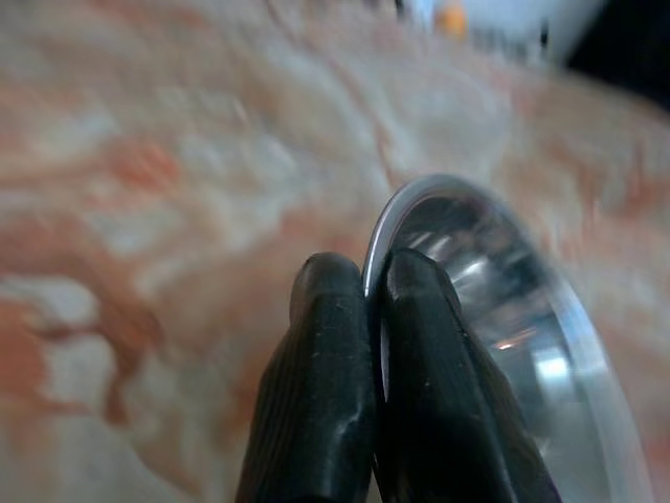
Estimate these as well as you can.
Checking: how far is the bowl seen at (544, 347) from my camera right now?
17.9 cm

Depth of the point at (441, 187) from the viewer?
13.7 cm

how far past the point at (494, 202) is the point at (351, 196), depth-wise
12.5 cm

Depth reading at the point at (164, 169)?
24.8 cm

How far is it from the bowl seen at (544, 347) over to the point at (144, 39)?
38.6 cm

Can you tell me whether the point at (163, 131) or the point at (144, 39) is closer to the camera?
the point at (163, 131)

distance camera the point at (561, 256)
30.6 cm

